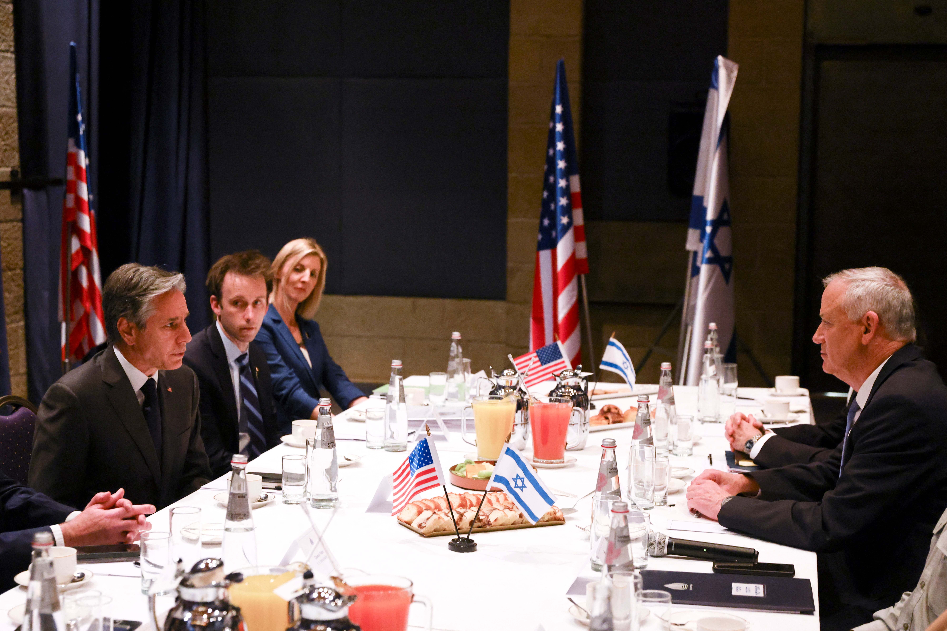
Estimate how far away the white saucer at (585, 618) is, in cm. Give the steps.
Edges: (568, 610), (649, 615)
Physical span: about 13.6 cm
Span in pixels = sqrt((649 - 568)^2 + (615 - 610)^2) = 81 px
Focal length: about 940 px
Distance from the camera = focal length * physical span / span in pixels = 940 * 13.6 / 81 = 157.8 cm
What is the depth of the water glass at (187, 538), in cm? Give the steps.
Edges: (186, 506), (186, 570)
Physical span: about 11.0 cm
Span in pixels = 570 - 506 = 64 px
Distance from the camera = focal length * physical span / span in pixels = 940 * 11.0 / 64 = 161.6 cm
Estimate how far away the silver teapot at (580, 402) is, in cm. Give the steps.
Edges: (565, 369), (575, 450)
Physical span: about 24.5 cm
Span in pixels = sqrt((575 - 565)^2 + (450 - 369)^2) = 82 px
Distance from the camera = focal length * physical span / span in pixels = 940 * 24.5 / 82 = 280.9 cm
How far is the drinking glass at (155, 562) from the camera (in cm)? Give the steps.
Edges: (148, 531), (148, 594)
Physical span: about 10.9 cm
Span in pixels = 594 - 531 = 63 px
Distance from the camera = focal length * physical span / span in pixels = 940 * 10.9 / 63 = 162.6 cm
